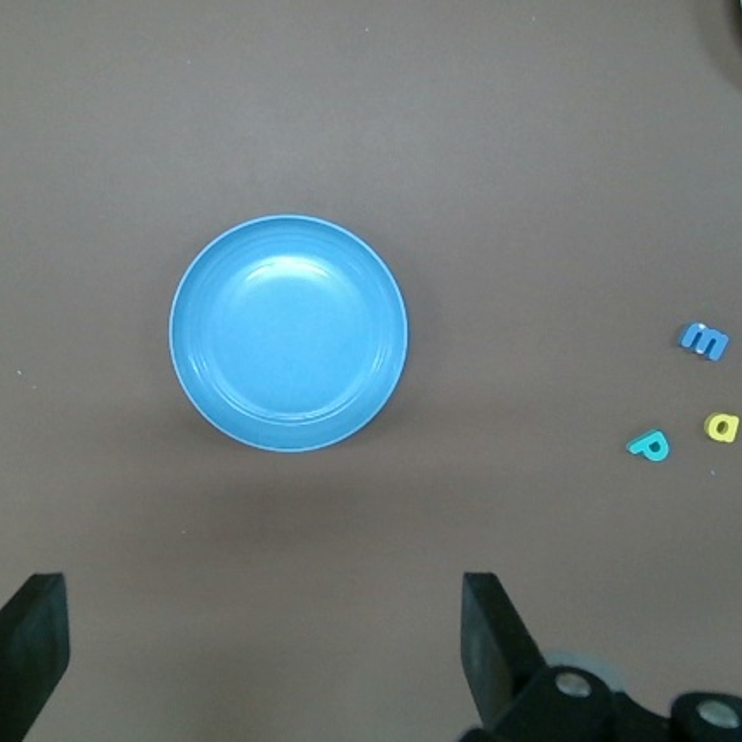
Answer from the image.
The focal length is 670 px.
**Question:** Distance from the end of the fingers to the blue plate at pixel (290, 318), please. I need it in inches.
**Answer:** 16.4 inches

